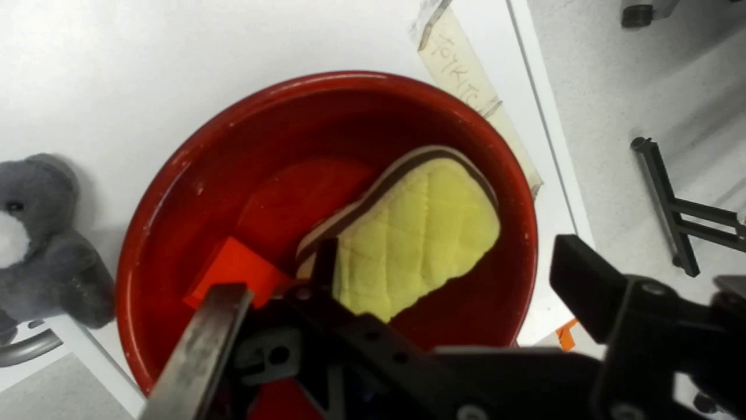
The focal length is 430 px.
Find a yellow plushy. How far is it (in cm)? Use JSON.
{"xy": [420, 215], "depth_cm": 15.5}
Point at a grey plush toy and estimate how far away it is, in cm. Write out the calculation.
Pixel: (47, 245)
Opposite edges: (57, 158), (57, 315)
Size in the image = 315 - 158 = 157 px
Physical size ≈ 5.8 cm
Distance = focal length · physical size / size in the image = 430 · 5.8 / 157 = 15.9 cm
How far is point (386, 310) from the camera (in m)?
0.168
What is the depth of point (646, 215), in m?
1.407
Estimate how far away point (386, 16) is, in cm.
19.0
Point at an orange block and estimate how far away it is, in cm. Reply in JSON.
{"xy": [232, 270], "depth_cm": 17.1}
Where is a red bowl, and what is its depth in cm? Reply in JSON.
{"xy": [327, 84], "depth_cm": 13.9}
